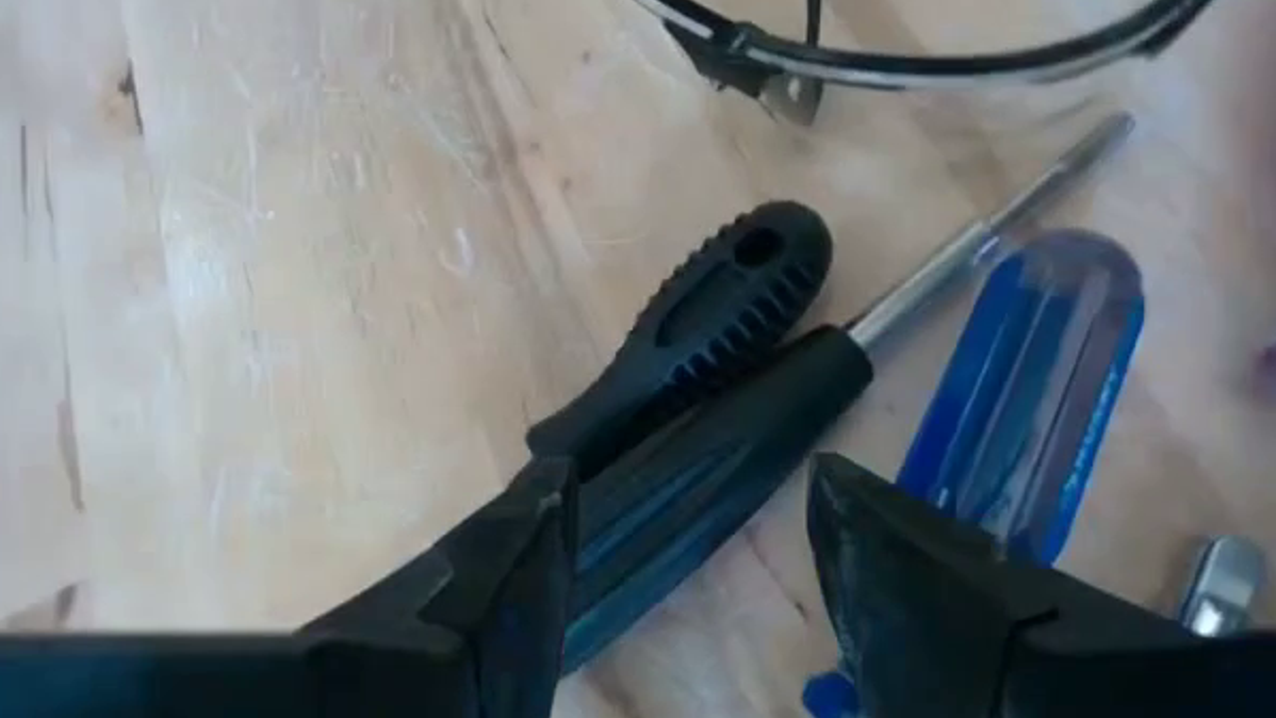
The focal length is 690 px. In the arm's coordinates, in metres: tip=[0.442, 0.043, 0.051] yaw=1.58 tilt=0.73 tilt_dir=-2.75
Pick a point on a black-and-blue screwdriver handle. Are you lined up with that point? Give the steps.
Black-and-blue screwdriver handle: pixel (676, 491)
Going straight down, the gripper lands at: (736, 508)
Error right in the image ≈ -0.011 m
Error up in the image ≈ 0.003 m
Image right, in the arm's axes = (cos(yaw), sin(yaw)) = (cos(1.58), sin(1.58)) = (-0.009, 1.000)
Image up, in the arm's axes = (-sin(yaw), cos(yaw)) = (-1.000, -0.009)
Move = error right * image right + error up * image up = -0.011 * (-0.009, 1.000) + 0.003 * (-1.000, -0.009) = (-0.003, -0.011) m
Target = tip + move = (0.442, 0.043) + (-0.003, -0.011) = (0.439, 0.032) m
Length of the move = sqrt((-0.003)^2 + (-0.011)^2) = 0.011 m
Lined up (within 0.02 m)? 0.011 < 0.02, so yes
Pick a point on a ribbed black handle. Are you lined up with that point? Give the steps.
Ribbed black handle: pixel (718, 288)
Going straight down, the gripper lands at: (736, 508)
Error right in the image ≈ -0.002 m
Error up in the image ≈ 0.047 m
Image right, in the arm's axes = (cos(yaw), sin(yaw)) = (cos(1.58), sin(1.58)) = (-0.009, 1.000)
Image up, in the arm's axes = (-sin(yaw), cos(yaw)) = (-1.000, -0.009)
Move = error right * image right + error up * image up = -0.002 * (-0.009, 1.000) + 0.047 * (-1.000, -0.009) = (-0.047, -0.002) m
Target = tip + move = (0.442, 0.043) + (-0.047, -0.002) = (0.395, 0.041) m
Length of the move = sqrt((-0.047)^2 + (-0.002)^2) = 0.047 m
Lined up (within 0.02 m)? 0.047 >= 0.02, so no
